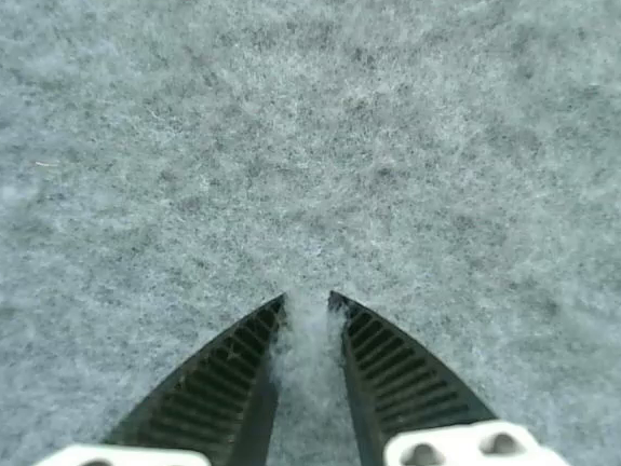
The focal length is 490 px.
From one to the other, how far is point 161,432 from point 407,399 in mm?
44

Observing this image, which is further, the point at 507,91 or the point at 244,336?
the point at 507,91

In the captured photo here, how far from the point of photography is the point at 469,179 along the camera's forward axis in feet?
0.441

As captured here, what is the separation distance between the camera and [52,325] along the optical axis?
0.435ft

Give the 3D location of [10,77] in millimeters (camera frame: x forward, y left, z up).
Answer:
(136, 82, 43)

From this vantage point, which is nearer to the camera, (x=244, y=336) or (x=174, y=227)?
(x=244, y=336)

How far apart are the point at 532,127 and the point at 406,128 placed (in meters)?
0.035

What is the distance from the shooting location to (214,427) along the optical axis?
0.279 feet

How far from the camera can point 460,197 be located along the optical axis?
13.4 centimetres

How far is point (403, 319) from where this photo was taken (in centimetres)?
13.1

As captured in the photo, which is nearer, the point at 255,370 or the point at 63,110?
the point at 255,370

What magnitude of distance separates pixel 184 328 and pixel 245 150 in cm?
5.1

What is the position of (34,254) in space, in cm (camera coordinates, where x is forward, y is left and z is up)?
(13.3, 7.4, -0.6)

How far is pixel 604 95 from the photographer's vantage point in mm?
136

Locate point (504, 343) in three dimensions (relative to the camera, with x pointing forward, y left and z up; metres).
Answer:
(0.132, -0.053, -0.030)

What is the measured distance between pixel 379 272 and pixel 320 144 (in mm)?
39

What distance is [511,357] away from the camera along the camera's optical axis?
131 mm

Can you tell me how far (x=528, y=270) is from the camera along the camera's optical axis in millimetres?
133

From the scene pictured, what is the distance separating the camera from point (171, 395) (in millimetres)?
90

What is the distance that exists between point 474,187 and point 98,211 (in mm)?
103

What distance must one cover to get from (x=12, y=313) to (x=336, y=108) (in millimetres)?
104
